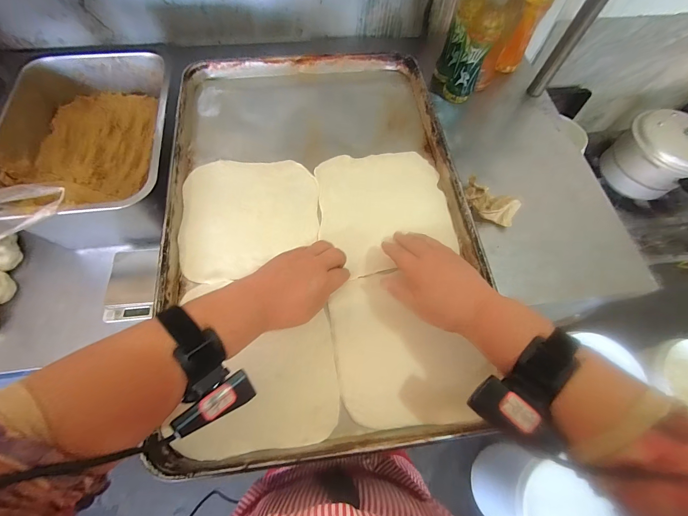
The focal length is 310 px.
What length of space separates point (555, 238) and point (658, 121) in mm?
883

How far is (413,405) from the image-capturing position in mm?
344

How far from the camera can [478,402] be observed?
10.68 inches

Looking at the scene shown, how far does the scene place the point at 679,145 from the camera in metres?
1.01

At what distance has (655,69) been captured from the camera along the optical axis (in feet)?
3.58

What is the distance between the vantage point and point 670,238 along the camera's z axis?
1270 mm

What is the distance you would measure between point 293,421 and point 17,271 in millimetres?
583

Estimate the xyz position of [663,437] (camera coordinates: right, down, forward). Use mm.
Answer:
(216, 122, 209)

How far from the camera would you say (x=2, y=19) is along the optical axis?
2.446ft

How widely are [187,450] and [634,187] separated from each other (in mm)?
1541

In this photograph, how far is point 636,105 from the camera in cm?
124.7

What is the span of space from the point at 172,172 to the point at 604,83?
1.44 meters

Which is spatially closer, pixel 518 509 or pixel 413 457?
pixel 518 509

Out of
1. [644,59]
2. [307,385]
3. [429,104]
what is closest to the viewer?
[307,385]

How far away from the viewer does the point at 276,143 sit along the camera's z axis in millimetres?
499

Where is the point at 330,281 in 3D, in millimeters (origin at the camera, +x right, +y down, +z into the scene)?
(-15, 26, 342)

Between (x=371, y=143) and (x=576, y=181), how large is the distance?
53.0cm

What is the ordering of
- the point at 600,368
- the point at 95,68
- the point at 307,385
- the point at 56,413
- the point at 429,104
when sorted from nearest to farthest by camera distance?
the point at 56,413 < the point at 600,368 < the point at 307,385 < the point at 429,104 < the point at 95,68

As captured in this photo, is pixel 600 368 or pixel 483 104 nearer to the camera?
pixel 600 368

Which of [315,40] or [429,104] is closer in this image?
[429,104]

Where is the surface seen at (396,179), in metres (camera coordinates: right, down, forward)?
(0.081, -0.119, 0.471)

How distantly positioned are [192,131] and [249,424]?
440 millimetres

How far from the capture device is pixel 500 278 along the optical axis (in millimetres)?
600
